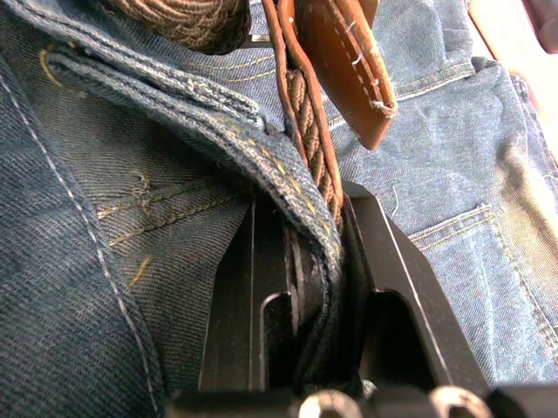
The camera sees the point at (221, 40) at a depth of 0.085 meters.
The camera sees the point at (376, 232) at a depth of 0.065 meters.
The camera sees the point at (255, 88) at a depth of 0.140 meters.
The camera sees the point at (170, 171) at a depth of 0.099 meters.
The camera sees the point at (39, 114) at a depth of 0.084 meters.
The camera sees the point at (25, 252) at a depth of 0.073 meters.
